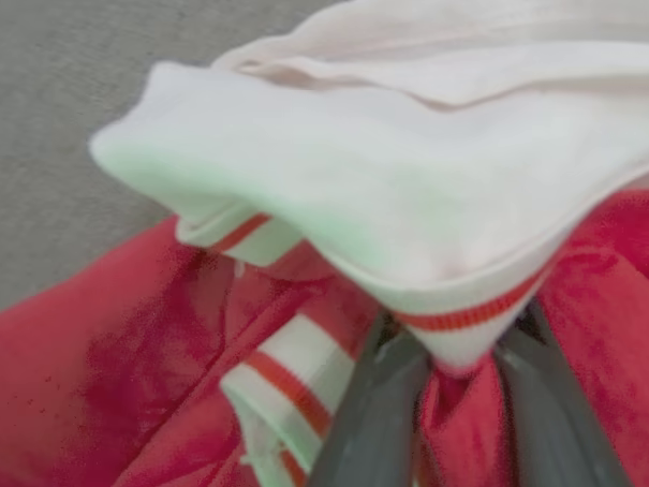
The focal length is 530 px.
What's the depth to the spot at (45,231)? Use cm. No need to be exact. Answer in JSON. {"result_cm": 20}
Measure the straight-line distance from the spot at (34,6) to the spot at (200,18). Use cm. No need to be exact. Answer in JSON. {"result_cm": 8}
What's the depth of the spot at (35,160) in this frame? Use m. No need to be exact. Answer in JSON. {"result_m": 0.22}
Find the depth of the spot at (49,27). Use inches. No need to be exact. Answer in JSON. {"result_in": 10}
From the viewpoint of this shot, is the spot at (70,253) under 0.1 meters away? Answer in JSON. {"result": false}
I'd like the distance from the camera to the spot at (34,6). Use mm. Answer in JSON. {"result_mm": 252}
